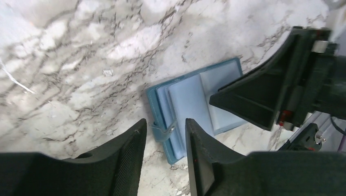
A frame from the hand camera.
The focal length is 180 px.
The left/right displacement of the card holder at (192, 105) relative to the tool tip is 0.03m to the right.
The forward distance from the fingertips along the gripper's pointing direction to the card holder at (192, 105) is 0.06m.
